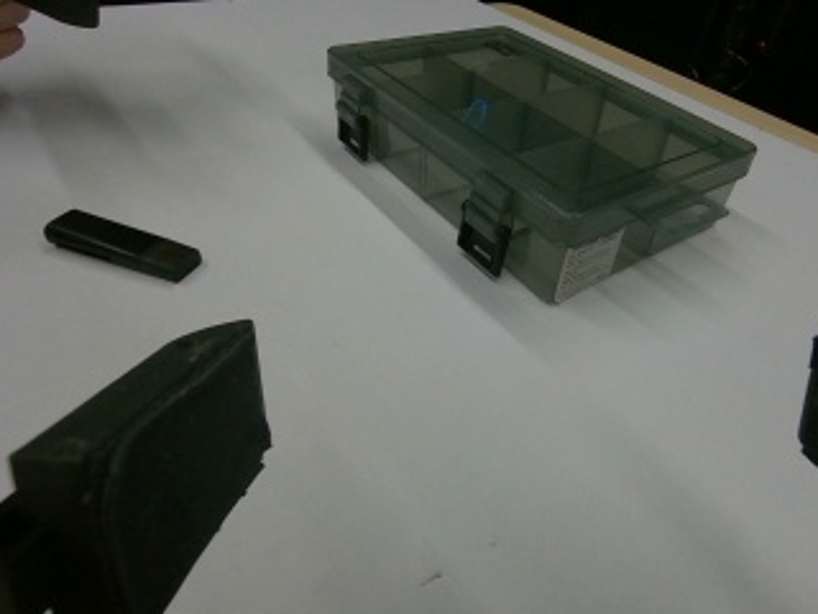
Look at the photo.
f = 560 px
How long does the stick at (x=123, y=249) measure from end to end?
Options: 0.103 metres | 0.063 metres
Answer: 0.063 metres
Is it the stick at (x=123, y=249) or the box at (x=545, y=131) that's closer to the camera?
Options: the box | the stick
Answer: the stick
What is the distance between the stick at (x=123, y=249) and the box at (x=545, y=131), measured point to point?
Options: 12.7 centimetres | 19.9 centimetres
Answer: 19.9 centimetres
